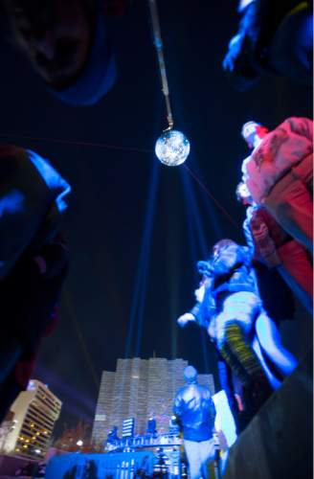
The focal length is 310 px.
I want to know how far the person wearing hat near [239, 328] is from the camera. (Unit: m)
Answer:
2.64 m
